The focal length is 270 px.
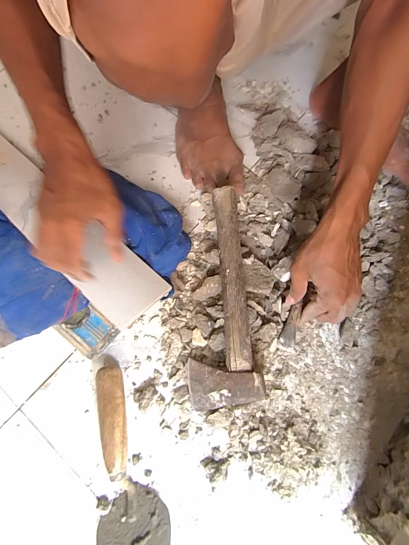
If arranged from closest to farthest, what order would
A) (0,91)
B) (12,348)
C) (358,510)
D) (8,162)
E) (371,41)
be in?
(371,41) → (358,510) → (12,348) → (8,162) → (0,91)

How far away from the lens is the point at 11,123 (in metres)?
0.494

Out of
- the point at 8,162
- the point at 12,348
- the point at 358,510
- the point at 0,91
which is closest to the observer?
the point at 358,510

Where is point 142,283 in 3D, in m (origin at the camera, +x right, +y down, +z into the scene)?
(-0.086, 0.015, 0.379)

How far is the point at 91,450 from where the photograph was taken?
35.9cm

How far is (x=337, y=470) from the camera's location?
352 mm

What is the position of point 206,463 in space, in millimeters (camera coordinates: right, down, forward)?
(3, 246, 352)

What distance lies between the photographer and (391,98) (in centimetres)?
26.7

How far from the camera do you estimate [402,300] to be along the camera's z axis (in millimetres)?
413

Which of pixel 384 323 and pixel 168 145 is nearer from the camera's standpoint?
pixel 384 323

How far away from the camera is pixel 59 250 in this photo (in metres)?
0.296

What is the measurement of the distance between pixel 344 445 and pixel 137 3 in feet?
1.547

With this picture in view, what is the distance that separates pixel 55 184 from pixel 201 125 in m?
0.265

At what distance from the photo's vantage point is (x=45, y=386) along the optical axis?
0.381 meters

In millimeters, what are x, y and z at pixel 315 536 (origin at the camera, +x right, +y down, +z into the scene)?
(138, 328, 339)

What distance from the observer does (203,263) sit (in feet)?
1.389

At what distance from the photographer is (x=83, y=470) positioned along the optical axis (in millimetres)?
351

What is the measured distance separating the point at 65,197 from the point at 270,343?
1.031 ft

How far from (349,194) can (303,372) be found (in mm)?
246

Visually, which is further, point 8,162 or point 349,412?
point 8,162

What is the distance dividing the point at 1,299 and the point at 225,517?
0.396 meters

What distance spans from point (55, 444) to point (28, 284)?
0.214m

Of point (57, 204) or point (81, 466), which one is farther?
point (81, 466)
